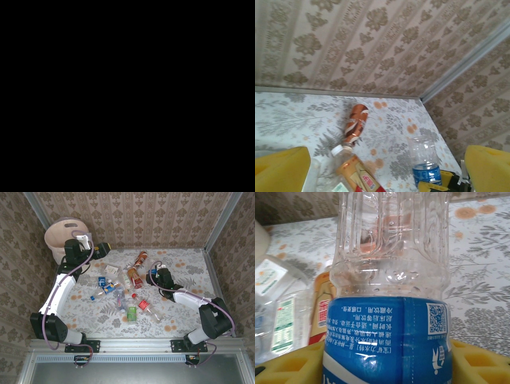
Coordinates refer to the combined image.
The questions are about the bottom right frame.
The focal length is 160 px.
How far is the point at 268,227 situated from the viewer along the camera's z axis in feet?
1.682

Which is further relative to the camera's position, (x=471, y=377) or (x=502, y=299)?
(x=502, y=299)

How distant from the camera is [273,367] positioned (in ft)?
0.209

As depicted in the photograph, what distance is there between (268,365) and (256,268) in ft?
1.097

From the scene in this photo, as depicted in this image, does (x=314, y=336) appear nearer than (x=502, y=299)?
Yes

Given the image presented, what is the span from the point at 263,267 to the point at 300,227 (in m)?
0.203

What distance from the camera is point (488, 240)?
27.4cm

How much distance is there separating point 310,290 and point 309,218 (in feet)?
1.072

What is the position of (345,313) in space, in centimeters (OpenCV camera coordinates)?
(-1.5, 1.0, 6.3)

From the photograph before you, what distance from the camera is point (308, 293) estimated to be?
24.3cm

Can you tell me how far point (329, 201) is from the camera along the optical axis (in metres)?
0.446

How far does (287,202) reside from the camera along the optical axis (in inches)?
18.63

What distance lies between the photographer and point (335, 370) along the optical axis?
0.061m

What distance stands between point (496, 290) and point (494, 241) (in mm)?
99

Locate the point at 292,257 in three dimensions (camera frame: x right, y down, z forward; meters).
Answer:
(-0.232, -0.076, 0.391)

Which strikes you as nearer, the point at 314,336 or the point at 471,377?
the point at 471,377

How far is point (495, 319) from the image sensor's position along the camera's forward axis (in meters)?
0.207

